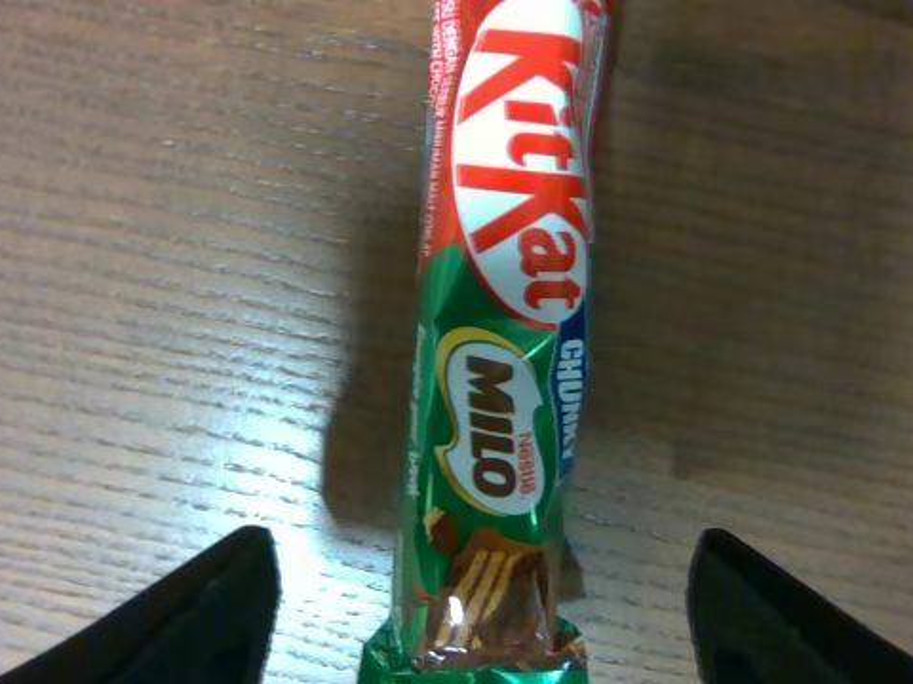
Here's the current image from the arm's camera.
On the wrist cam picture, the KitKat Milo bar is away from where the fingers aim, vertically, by 0.8 centimetres down.
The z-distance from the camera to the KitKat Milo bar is 9.4 centimetres.
